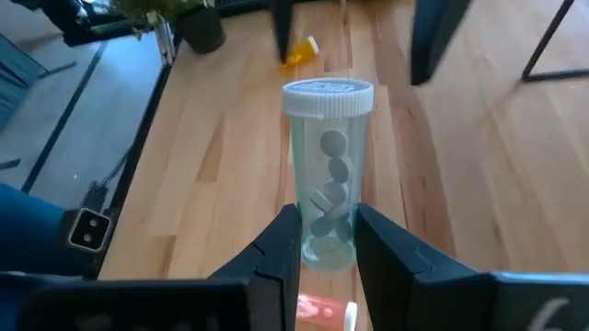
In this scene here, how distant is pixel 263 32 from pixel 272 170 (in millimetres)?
278

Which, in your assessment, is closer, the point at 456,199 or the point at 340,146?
the point at 340,146

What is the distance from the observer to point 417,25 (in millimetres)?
98

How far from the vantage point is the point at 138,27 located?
0.416m

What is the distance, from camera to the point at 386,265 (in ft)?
0.240

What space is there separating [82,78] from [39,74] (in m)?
0.437

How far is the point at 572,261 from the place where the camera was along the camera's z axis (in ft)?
0.866

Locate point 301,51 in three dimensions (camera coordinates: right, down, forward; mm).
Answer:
(1, -175, 453)

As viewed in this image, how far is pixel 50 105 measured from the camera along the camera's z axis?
1.931m

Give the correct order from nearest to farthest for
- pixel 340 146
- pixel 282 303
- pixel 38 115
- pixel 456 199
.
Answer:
pixel 282 303 → pixel 340 146 → pixel 456 199 → pixel 38 115

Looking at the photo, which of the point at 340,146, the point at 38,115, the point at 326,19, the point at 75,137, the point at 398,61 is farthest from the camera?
the point at 38,115

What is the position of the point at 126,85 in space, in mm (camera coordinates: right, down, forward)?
(-1088, -502, 1848)

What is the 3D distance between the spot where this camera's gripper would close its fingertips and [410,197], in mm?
239

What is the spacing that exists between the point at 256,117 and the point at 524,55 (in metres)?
0.359

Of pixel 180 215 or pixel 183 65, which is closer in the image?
pixel 180 215

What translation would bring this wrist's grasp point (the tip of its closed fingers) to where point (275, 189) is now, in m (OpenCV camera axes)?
(-0.041, 0.010, 0.252)

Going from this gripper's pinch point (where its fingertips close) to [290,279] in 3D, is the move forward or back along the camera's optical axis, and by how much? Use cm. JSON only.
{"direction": "back", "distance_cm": 3.6}

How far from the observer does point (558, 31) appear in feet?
1.260

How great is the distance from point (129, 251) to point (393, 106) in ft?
1.238

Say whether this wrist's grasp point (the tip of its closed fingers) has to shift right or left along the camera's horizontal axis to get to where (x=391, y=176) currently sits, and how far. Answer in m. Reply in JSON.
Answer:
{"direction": "right", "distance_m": 0.092}

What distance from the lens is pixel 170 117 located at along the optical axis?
0.462m

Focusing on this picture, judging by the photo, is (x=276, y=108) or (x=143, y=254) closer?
(x=143, y=254)

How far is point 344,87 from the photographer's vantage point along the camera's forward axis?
9.0 centimetres

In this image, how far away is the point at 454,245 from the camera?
0.290 m

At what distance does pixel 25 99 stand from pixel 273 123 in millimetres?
2486

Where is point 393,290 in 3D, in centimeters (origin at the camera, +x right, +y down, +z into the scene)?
(2.2, 2.9, 7.0)

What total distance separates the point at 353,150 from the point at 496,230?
27.3cm
